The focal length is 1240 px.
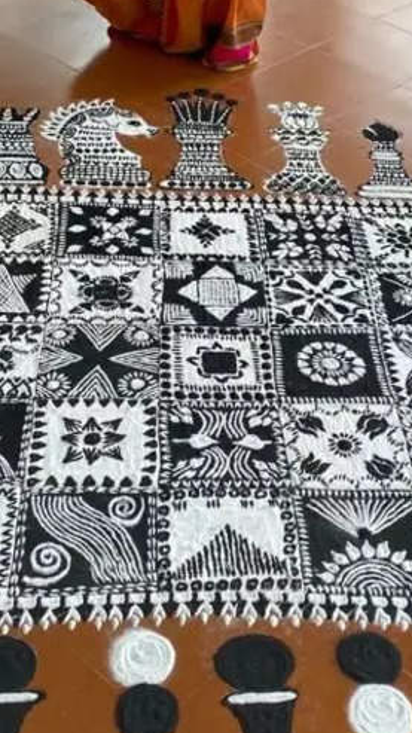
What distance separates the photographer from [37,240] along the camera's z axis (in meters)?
3.03

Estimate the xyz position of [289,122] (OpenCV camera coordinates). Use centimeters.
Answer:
(25, -72, 361)

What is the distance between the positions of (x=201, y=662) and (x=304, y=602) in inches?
8.7

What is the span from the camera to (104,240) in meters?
3.05

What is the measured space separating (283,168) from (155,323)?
2.67ft

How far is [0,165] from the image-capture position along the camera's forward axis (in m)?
3.30

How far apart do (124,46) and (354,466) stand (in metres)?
2.04

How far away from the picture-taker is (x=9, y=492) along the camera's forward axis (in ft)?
7.64

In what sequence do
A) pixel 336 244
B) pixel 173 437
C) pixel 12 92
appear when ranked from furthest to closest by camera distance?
pixel 12 92 → pixel 336 244 → pixel 173 437

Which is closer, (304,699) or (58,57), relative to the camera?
(304,699)

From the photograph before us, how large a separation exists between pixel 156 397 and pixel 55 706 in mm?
774

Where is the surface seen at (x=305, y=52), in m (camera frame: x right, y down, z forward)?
(0.33, -1.03, 4.01)

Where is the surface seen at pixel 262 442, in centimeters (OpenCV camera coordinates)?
(11, 15, 249)

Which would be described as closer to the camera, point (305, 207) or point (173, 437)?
point (173, 437)

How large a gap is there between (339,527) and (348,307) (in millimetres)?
735

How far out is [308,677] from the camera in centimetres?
204

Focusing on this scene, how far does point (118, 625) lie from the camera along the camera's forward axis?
2104 millimetres

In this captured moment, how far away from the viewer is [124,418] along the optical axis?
251 centimetres

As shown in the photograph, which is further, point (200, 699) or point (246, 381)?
point (246, 381)

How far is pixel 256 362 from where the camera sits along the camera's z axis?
2701 mm

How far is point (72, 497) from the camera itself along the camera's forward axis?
2327mm

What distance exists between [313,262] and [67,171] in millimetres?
738

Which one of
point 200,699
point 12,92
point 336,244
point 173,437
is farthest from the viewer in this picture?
point 12,92
